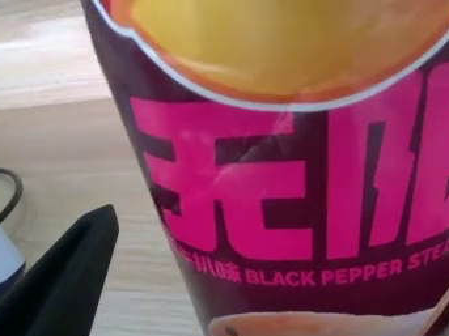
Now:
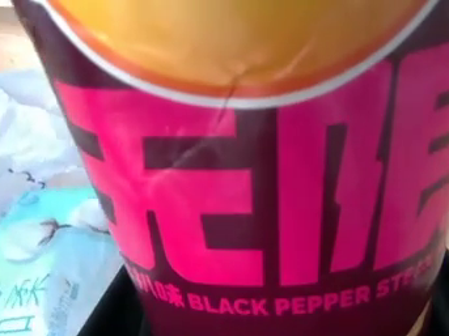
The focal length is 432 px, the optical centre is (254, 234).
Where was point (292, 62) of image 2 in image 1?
moved
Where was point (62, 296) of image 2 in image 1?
out of view
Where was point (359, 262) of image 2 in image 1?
on the gripper
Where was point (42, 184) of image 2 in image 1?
out of view
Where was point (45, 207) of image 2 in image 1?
out of view
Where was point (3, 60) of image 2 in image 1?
out of view
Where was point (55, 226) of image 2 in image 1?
out of view
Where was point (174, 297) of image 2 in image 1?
on the gripper
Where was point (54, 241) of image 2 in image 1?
out of view
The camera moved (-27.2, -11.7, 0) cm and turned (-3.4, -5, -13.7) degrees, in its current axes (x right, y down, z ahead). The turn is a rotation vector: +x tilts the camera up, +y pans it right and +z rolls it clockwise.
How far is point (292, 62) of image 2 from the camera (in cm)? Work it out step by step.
Match in image 1: it moved, so can't triangulate
Depth ~ 4.7 cm
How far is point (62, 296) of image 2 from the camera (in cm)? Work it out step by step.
Match in image 1: out of view, so can't triangulate
Depth ~ 24.9 cm
